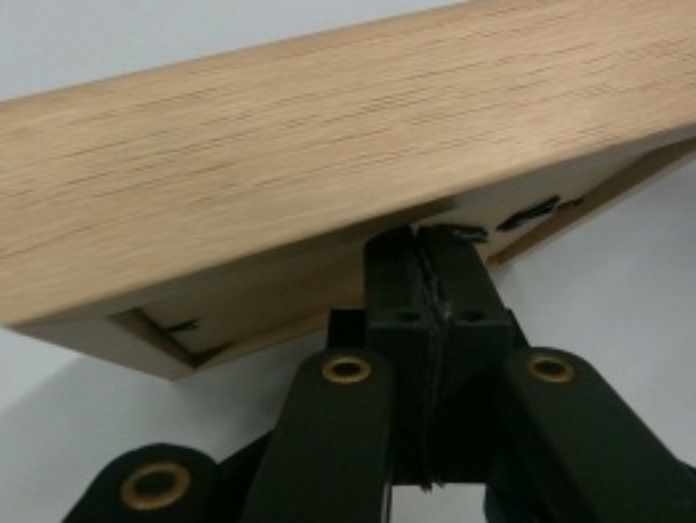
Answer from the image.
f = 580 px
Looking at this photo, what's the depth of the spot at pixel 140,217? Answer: 6.5 centimeters.
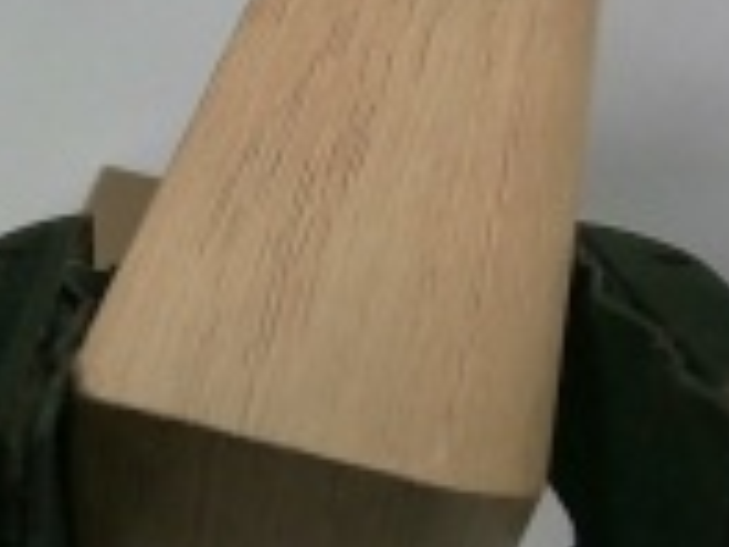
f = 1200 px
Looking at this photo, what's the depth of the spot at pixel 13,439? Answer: 6.4 centimeters.
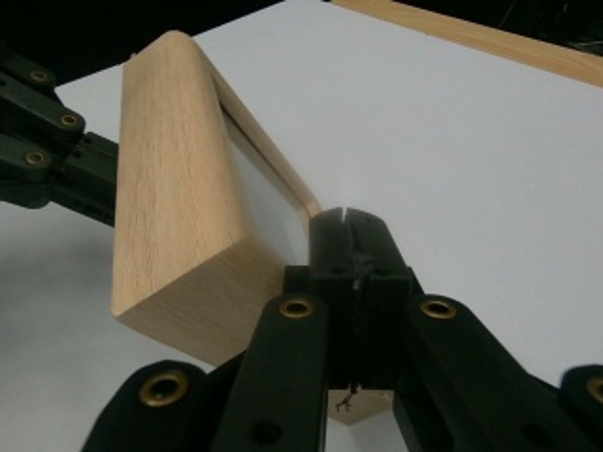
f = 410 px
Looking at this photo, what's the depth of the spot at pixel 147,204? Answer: 8.7 centimeters.
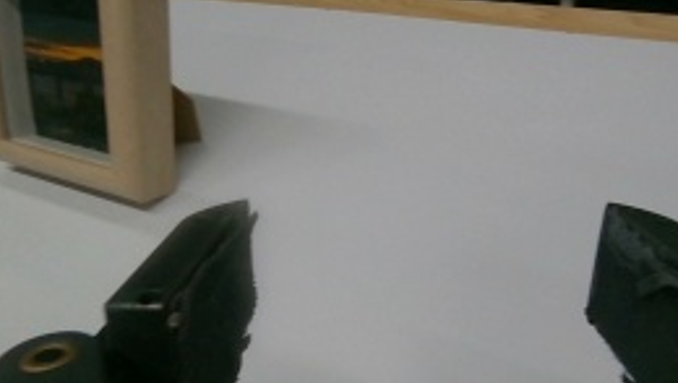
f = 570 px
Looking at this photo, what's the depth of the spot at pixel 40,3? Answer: 30.1 centimeters.
